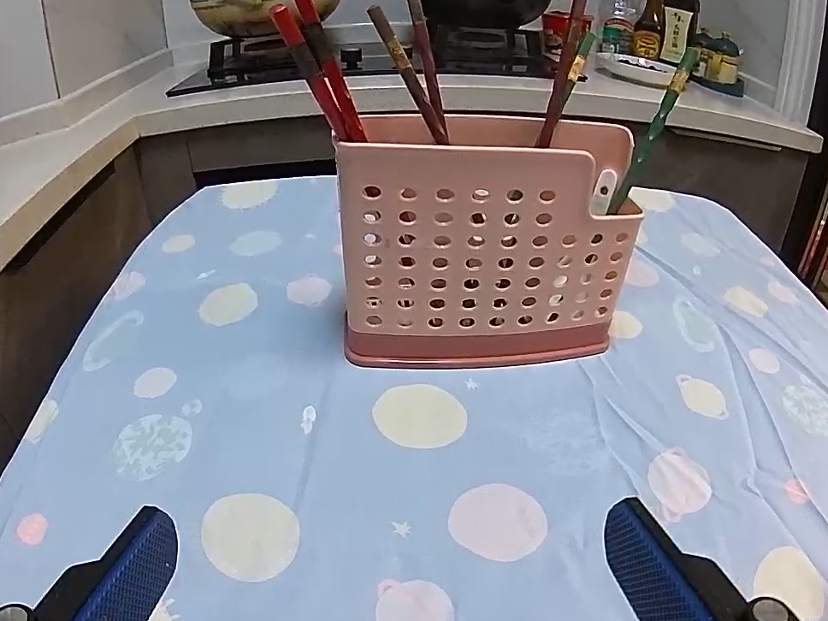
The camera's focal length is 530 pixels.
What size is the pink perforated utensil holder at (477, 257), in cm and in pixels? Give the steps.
Physical size: about 16.0 cm
Edges: (489, 115), (489, 365)
Size in the image = 365 - 115 = 250 px
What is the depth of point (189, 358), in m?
0.346
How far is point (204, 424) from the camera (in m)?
0.300
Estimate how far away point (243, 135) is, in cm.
77.9
